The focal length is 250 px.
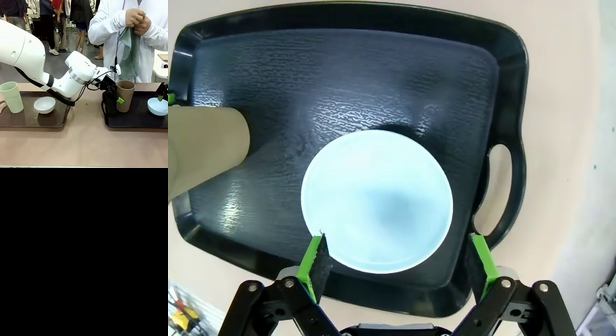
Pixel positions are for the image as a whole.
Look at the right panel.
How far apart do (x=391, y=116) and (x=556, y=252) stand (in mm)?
238

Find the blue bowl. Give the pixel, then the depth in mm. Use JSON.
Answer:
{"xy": [379, 199], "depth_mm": 184}

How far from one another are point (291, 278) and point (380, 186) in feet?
0.323

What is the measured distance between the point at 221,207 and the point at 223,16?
0.734 ft

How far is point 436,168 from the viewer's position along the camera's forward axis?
0.171 metres

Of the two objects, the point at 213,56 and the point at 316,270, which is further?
the point at 213,56

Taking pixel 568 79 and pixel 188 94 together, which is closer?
pixel 568 79

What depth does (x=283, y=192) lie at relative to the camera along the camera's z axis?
250 mm

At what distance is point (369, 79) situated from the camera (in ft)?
0.703

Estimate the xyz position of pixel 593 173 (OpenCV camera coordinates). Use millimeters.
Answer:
(1059, -1, 1062)

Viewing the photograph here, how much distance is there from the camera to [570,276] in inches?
48.02

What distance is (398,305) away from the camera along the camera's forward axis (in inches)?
9.61

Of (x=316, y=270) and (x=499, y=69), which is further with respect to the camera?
(x=499, y=69)

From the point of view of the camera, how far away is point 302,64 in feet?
0.711

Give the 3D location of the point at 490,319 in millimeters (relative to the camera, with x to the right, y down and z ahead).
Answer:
(34, 52, 76)

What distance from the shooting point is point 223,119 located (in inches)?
7.65

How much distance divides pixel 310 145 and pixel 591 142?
11.33 inches

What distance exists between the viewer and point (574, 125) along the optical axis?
0.207 m
